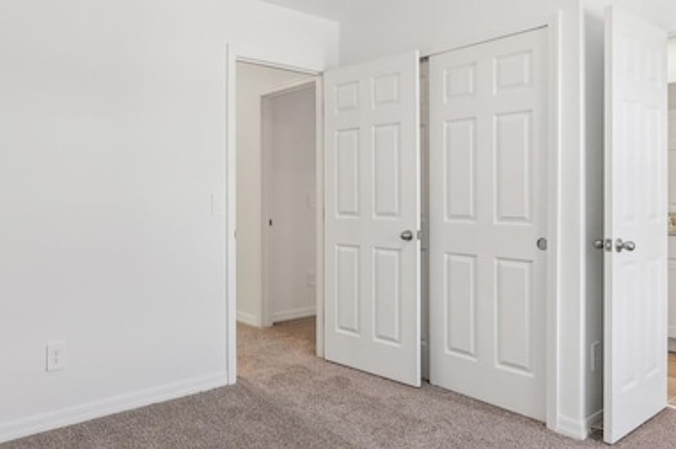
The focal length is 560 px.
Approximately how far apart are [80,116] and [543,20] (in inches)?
93.0

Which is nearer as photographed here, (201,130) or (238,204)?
(201,130)

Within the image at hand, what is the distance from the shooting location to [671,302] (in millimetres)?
4235

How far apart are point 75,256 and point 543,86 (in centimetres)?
248

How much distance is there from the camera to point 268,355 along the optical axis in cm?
395

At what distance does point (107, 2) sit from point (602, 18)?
2.50 metres

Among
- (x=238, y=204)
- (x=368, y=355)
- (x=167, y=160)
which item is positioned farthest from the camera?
(x=238, y=204)

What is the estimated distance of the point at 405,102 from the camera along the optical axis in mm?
3336

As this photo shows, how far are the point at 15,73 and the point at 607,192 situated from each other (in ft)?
9.26

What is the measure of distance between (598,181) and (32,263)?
2.81 m

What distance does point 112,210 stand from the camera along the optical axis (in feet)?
9.25

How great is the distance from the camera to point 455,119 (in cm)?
320

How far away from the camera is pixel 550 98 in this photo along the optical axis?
2777 mm

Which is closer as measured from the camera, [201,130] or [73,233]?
[73,233]

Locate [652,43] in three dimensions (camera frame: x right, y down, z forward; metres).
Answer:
(1.57, -0.92, 2.92)

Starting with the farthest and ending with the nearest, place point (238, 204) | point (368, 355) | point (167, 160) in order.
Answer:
point (238, 204) → point (368, 355) → point (167, 160)

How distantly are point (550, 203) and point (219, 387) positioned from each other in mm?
2090

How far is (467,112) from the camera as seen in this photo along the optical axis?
123 inches

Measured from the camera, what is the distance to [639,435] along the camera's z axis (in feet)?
9.18

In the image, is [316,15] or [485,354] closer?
[485,354]

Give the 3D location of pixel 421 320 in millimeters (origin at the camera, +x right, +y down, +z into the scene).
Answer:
(504, 590, 3526)

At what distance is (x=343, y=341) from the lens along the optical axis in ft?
12.4

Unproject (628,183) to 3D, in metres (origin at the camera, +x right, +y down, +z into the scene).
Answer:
(1.38, -0.20, 2.78)
